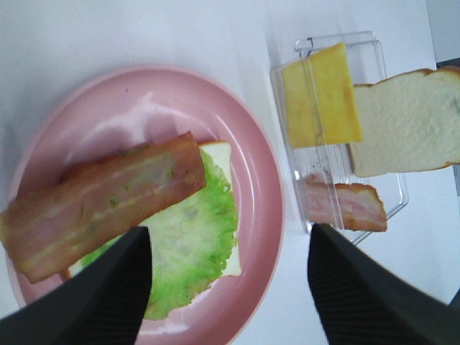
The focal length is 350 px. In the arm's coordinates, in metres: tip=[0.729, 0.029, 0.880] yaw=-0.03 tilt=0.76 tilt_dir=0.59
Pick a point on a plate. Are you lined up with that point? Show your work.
Plate: at (126, 108)
Spot straight below the gripper: (106, 216)
Error right in the picture ~ 0.023 m
Error up in the picture ~ 0.071 m
Picture right, in the arm's axes = (cos(yaw), sin(yaw)) = (cos(-0.03), sin(-0.03)) = (1.000, -0.030)
Picture up, in the arm's axes = (-sin(yaw), cos(yaw)) = (0.030, 1.000)
Move = error right * picture right + error up * picture up = 0.023 * (1.000, -0.030) + 0.071 * (0.030, 1.000) = (0.025, 0.070) m
Target = tip + move = (0.729, 0.029) + (0.025, 0.070) = (0.754, 0.099) m
Length of the move = sqrt(0.025**2 + 0.070**2) = 0.074 m
Lined up (within 0.02 m)? 0.074 >= 0.02, so no
